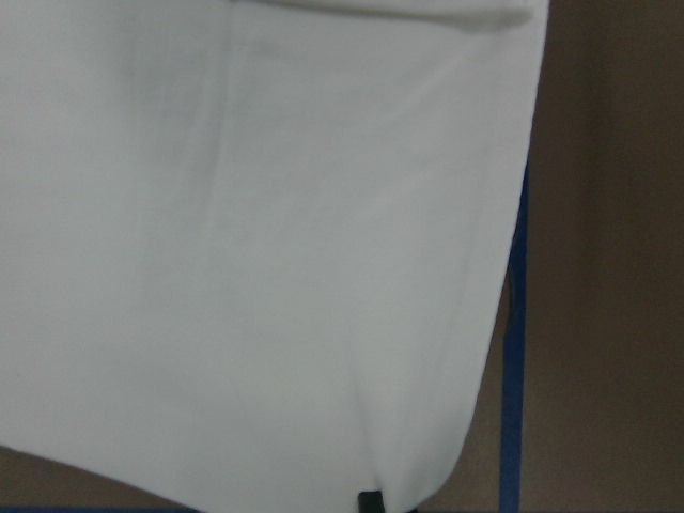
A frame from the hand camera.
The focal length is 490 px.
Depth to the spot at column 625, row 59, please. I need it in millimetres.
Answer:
215 mm.
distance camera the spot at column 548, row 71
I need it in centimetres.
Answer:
21.7 cm.
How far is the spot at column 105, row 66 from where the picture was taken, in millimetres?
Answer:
224 mm.
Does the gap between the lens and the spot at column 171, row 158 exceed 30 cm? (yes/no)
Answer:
No.
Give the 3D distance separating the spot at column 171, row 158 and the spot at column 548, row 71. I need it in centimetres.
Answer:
17.5 cm.
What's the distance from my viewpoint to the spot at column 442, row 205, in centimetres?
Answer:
22.8 cm.
